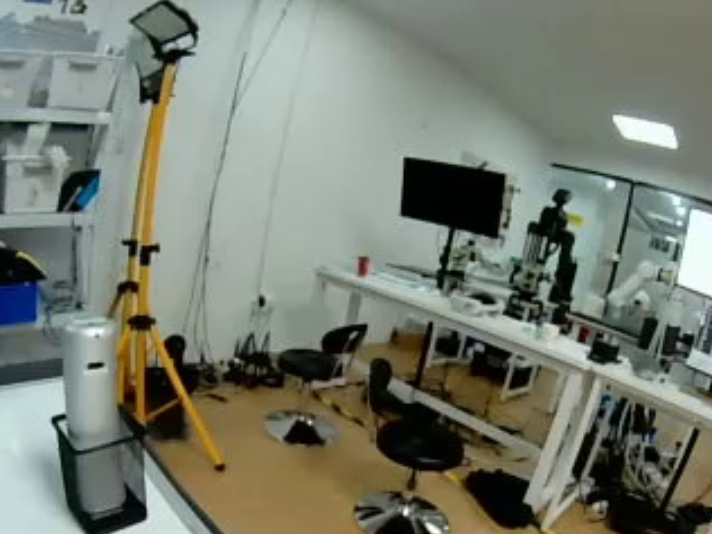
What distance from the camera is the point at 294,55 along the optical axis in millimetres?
2919

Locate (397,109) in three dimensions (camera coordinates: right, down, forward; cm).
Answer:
(31.0, -128.5, 368.2)

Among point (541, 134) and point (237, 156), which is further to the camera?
point (541, 134)

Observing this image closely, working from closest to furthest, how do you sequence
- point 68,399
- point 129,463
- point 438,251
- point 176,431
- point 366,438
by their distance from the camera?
point 68,399, point 129,463, point 176,431, point 366,438, point 438,251

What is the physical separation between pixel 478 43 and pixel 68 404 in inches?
152.02

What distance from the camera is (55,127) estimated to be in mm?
1813

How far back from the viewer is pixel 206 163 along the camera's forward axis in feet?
8.719

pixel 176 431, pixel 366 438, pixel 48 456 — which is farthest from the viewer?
pixel 366 438

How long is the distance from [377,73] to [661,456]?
3301 millimetres

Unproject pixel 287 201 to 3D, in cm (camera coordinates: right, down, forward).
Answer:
(-45.1, -44.3, 312.1)

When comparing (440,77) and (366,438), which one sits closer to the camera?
(366,438)

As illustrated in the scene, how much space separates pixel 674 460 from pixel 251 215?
3.091 meters

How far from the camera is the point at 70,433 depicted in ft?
1.185

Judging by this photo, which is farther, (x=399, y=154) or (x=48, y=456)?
(x=399, y=154)

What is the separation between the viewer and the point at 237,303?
297.9 cm

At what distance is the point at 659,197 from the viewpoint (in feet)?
15.664

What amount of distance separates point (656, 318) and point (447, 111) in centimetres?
255.8

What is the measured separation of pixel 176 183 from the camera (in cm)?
255.2

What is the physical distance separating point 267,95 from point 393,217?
4.927 feet

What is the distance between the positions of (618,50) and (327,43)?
1.990 meters

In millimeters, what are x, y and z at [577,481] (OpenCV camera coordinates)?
(1121, 1027, 2015)

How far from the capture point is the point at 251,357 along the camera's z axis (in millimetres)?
2974

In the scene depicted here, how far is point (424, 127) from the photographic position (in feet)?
12.941
